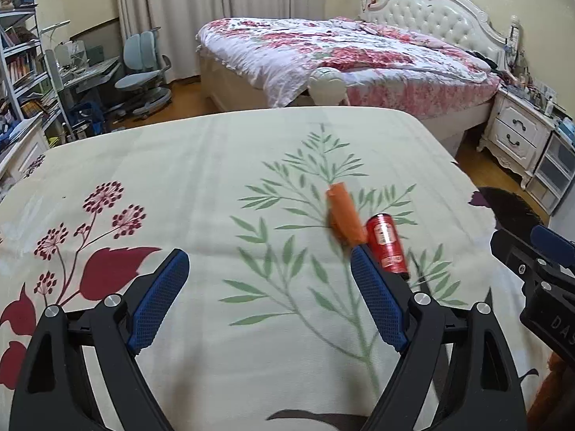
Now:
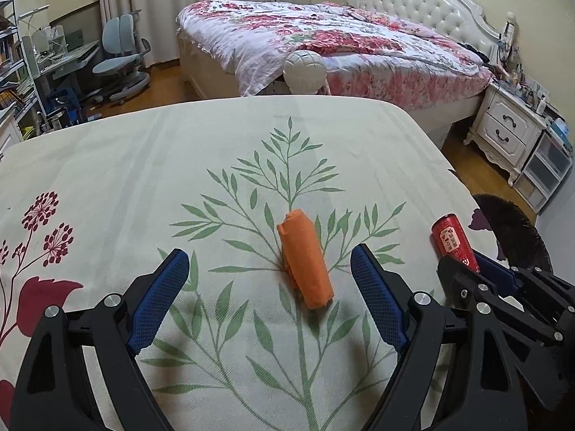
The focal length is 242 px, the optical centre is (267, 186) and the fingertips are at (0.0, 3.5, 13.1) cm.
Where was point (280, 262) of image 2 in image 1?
[327, 221]
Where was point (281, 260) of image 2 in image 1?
[328, 220]
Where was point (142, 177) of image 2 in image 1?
[205, 168]
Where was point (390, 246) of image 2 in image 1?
[406, 212]
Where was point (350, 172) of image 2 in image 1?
[372, 163]
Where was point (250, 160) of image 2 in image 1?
[295, 155]
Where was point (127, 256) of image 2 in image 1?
[203, 224]
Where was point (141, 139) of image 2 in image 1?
[197, 140]
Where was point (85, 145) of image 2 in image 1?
[141, 146]
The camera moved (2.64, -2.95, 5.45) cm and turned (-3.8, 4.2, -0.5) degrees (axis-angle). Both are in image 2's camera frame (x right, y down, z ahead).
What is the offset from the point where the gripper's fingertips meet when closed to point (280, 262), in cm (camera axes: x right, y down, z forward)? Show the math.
Same point in image 1: (327, 221)
Lens distortion: small
Corrected for the turn = (327, 221) rotated by (3.8, -4.2, 0.5) degrees = (308, 205)
Disparity in y = 205 - 262 = -57 px
Pixels from centre = 205 - 186 = 19 px
Depth = (focal length × move down - pixels from centre × move ahead) / disparity = (242 × (-2.95) - 19 × 5.45) / (-57) = (-713.9 - 103.55) / (-57) = -817.45 / (-57) = 14.3 cm
Right of the camera ≈ 0.8 cm
Down from the camera ≈ 4.7 cm
From the fingertips = (right, down, depth) - fingertips = (0.8, 4.7, 14.3) - (0.0, 3.5, 13.1) = (0.8, 1.2, 1.2) cm
Between the fingers? maybe
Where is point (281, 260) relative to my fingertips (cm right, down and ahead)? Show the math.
Same point in image 1: (328, 220)
Lens distortion: small
Corrected for the turn = (328, 220) rotated by (3.8, -4.2, 0.5) degrees = (309, 204)
Disparity in y = 204 - 260 = -56 px
Pixels from centre = 204 - 186 = 18 px
Depth = (focal length × move down - pixels from centre × move ahead) / disparity = (242 × (-2.95) - 18 × 5.45) / (-56) = (-713.9 - 98.1) / (-56) = -812 / (-56) = 14.5 cm
Right of the camera ≈ 0.9 cm
Down from the camera ≈ 4.6 cm
From the fingertips = (right, down, depth) - fingertips = (0.9, 4.6, 14.5) - (0.0, 3.5, 13.1) = (0.9, 1.1, 1.4) cm
Between the fingers? maybe
